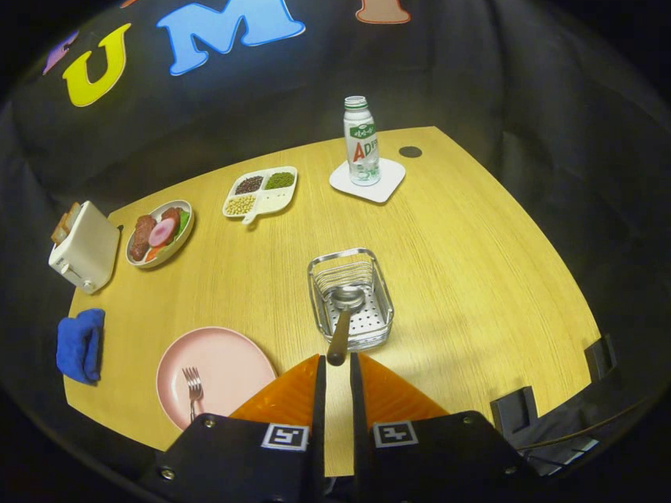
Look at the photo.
The distance from the camera to the pink plate near (222,364) comes out to 28.4 centimeters.
The distance from the surface at (414,141) to the pink plate near (222,364) is 69.1 centimeters.
Of the two, the surface at (516,305) and the surface at (368,116), the one nearest the camera is the surface at (516,305).
